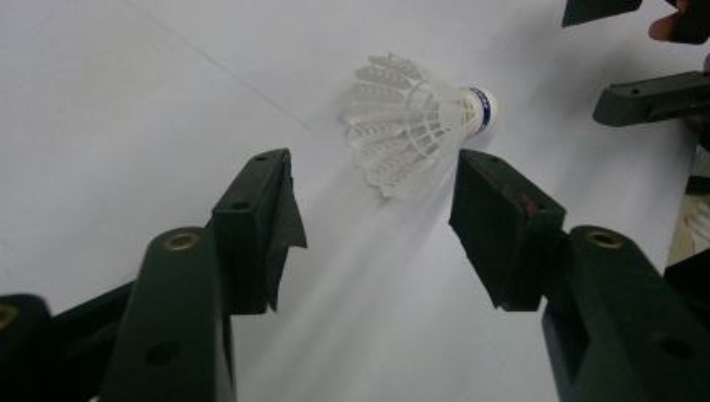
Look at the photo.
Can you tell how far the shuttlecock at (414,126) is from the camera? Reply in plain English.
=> The depth is 199 mm.
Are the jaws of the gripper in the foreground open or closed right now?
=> They're open.
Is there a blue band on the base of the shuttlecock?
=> Yes, there is.
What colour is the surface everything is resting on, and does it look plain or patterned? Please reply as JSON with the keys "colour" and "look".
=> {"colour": "white", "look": "plain"}
